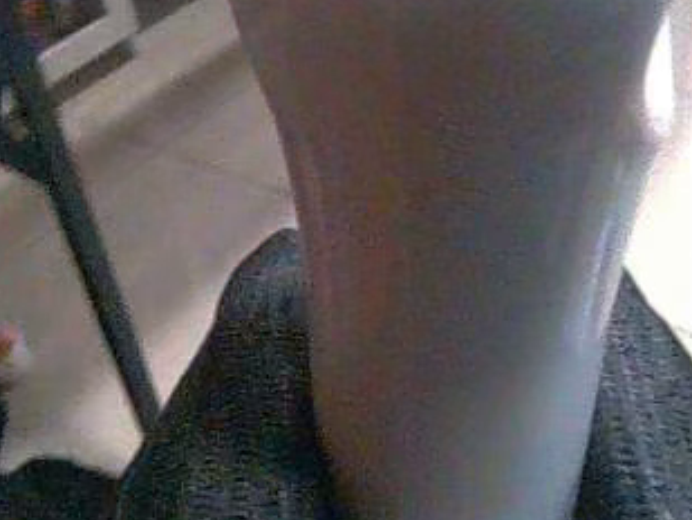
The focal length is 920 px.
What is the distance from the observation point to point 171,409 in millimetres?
77

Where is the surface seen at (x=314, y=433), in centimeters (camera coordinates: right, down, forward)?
(-0.2, 1.2, 6.4)

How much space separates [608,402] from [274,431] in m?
0.026

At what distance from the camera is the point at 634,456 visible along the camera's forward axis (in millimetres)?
66

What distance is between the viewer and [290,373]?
68 millimetres

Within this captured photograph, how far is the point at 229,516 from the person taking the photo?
58mm

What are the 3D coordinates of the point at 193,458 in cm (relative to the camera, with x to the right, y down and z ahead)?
(-1.0, 1.3, 6.2)

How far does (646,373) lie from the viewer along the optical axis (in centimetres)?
7.2

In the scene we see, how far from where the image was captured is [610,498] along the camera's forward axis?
63 mm

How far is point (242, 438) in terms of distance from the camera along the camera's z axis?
0.062 metres

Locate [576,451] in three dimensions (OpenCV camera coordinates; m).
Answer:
(0.016, 0.013, 0.064)

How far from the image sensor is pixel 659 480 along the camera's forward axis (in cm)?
6.3

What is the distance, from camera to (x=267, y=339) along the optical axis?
71 mm
